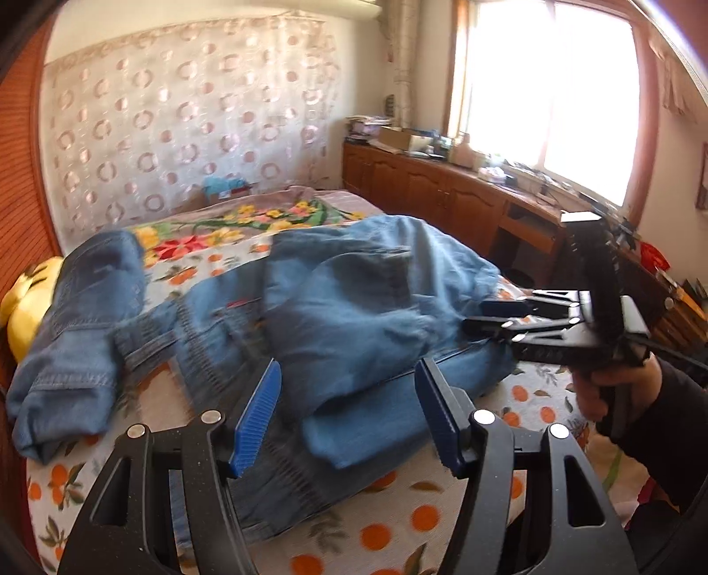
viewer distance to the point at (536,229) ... 1042 mm
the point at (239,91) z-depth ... 1366 mm
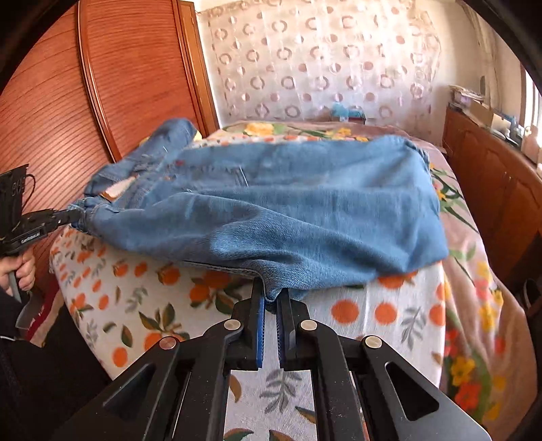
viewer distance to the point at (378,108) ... 1483 mm
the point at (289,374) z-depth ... 116 mm
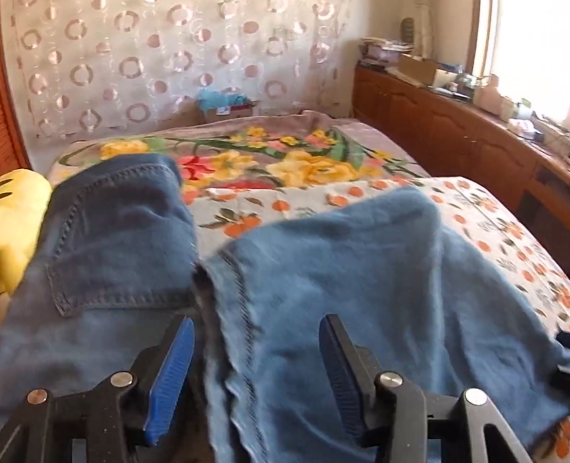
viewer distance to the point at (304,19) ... 1605 mm
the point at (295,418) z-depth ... 137 mm
